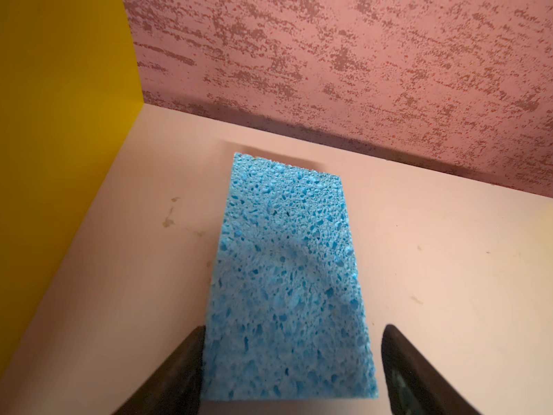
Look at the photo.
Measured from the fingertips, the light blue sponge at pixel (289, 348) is 0.5 cm away.
